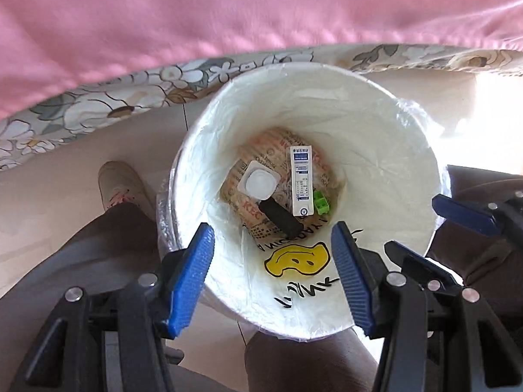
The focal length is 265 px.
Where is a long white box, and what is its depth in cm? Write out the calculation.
Pixel: (300, 179)
Endpoints: (300, 146), (303, 216)
Size in pixels = √((303 - 300)² + (216 - 146)²) = 70 px
Actual size ≈ 11.9 cm
Depth = focal length × actual size / size in pixels = 265 × 11.9 / 70 = 45.0 cm
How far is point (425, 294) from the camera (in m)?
0.064
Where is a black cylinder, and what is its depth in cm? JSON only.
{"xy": [281, 220], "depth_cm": 43.8}
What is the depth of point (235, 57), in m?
0.177
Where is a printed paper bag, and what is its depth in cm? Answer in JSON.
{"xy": [268, 144], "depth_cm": 46.6}
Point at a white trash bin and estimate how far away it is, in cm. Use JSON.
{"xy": [380, 144], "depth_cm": 27.0}
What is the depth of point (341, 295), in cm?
26.1
